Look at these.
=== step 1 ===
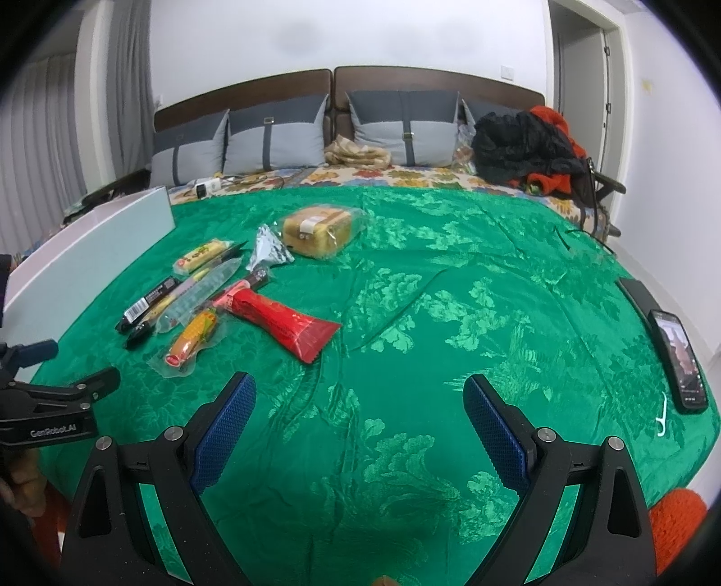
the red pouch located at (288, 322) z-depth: 22.1 cm
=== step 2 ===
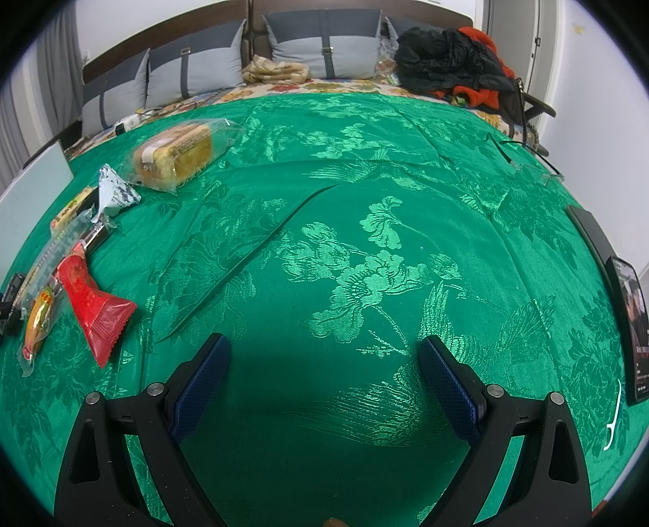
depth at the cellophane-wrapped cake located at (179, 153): 19.0 cm
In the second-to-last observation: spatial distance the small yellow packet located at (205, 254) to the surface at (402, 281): 28.0 cm
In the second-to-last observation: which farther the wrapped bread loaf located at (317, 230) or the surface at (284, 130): the surface at (284, 130)
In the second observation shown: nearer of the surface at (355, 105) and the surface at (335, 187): the surface at (335, 187)
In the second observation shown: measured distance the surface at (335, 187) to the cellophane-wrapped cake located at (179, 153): 15.1 cm
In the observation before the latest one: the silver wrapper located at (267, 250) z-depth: 32.8 cm
